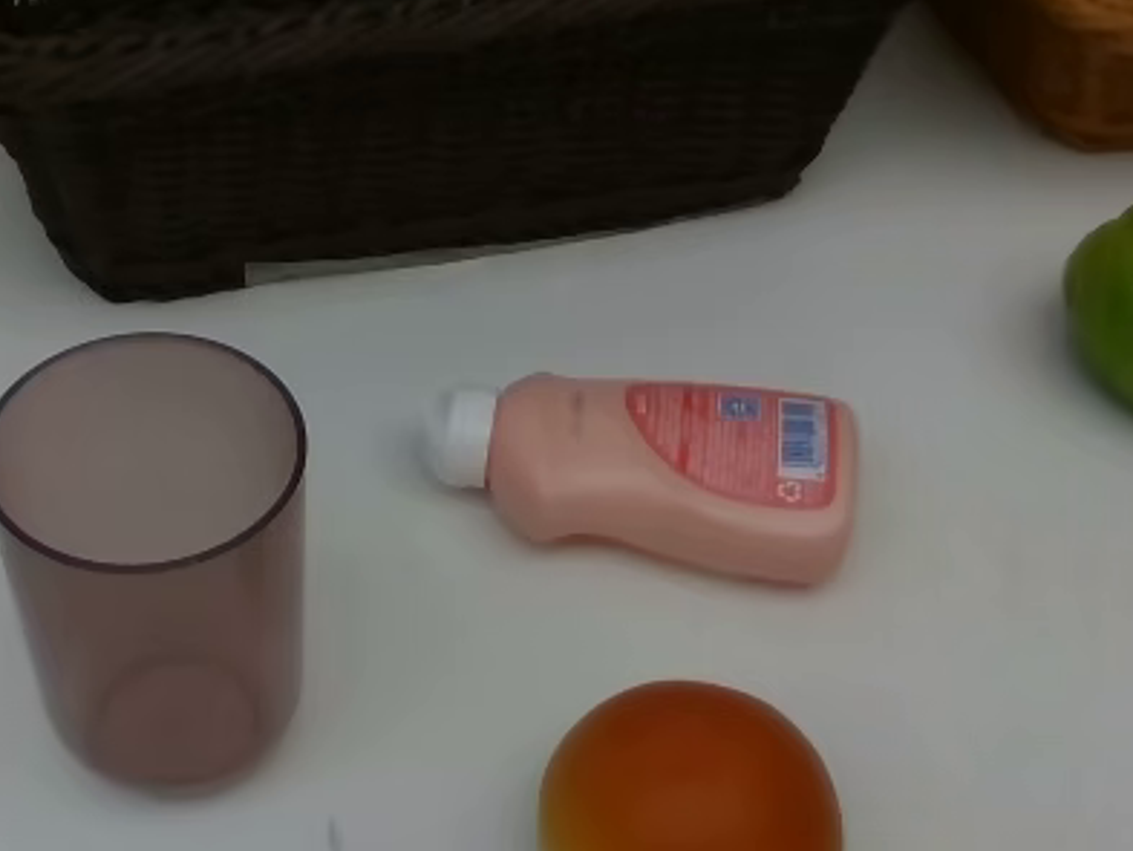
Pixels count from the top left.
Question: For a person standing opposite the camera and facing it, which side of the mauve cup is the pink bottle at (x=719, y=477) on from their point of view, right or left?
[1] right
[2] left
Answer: [2] left

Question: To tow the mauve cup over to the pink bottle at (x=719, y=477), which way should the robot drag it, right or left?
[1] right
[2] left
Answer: [1] right

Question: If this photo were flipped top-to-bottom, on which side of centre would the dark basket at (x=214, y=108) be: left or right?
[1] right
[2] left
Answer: [2] left

